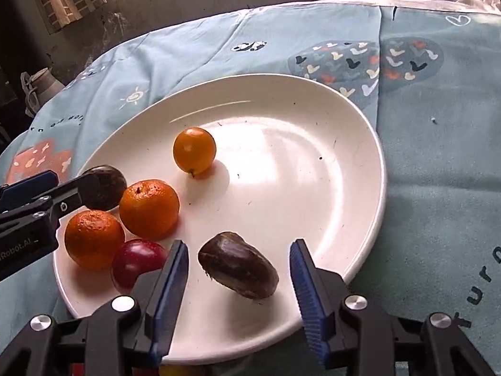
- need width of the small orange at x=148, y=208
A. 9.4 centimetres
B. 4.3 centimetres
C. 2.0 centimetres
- B
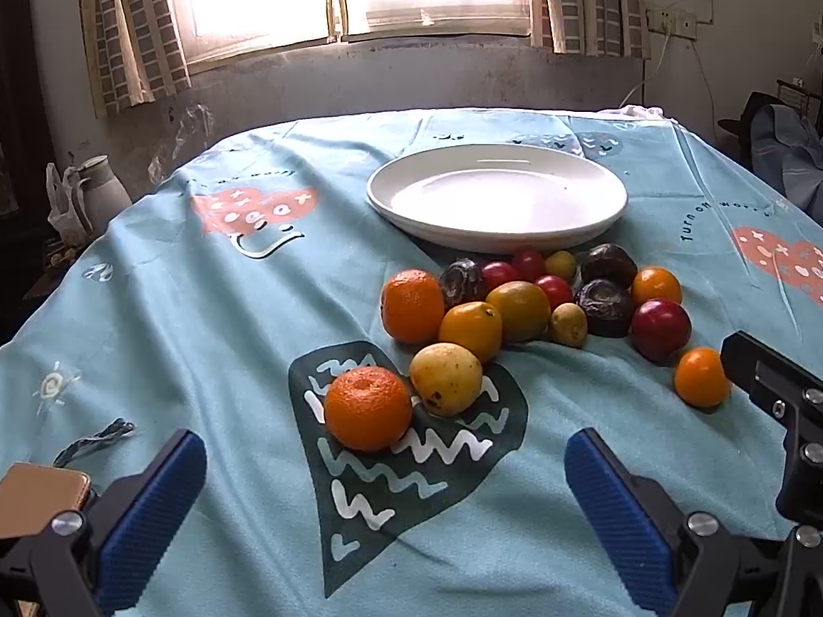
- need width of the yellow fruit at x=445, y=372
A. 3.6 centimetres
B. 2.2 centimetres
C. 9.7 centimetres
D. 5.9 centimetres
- A
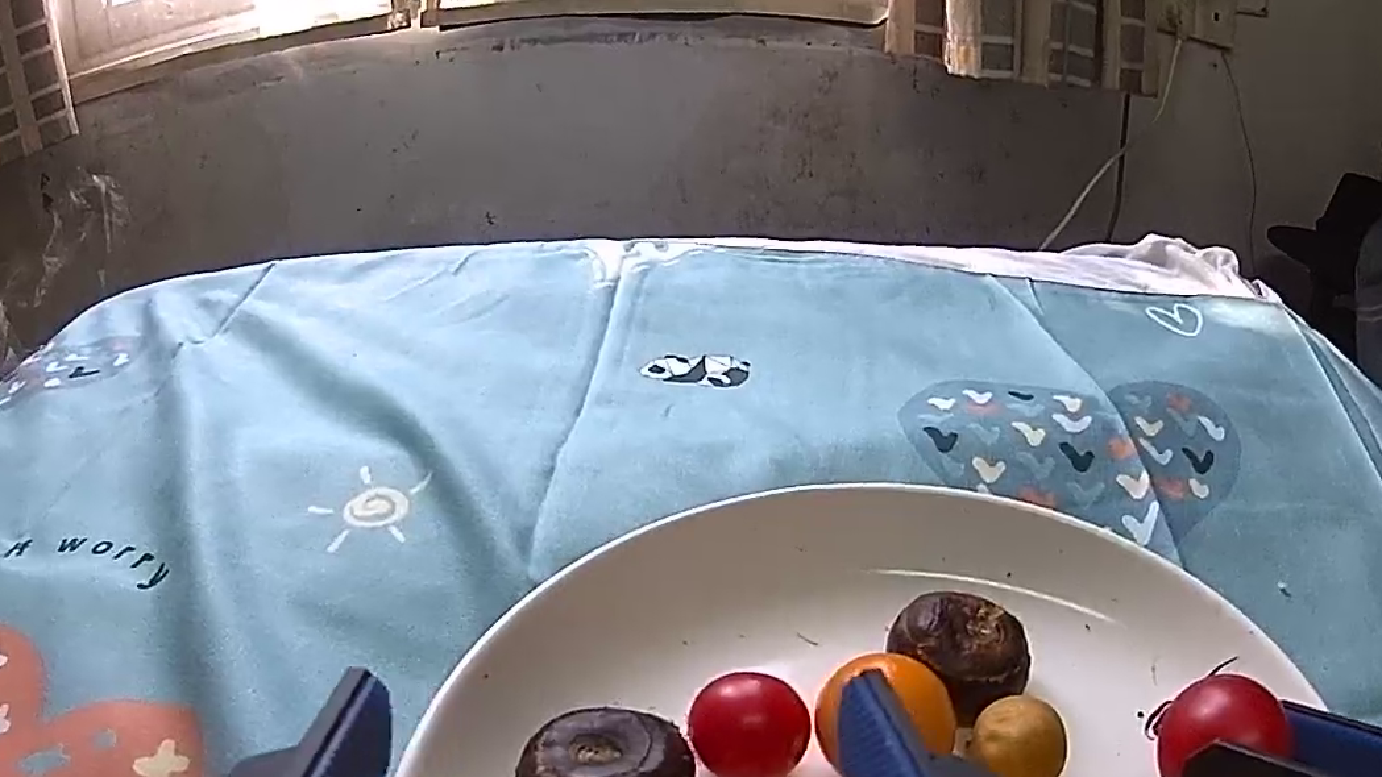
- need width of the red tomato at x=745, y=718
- 2.9 centimetres
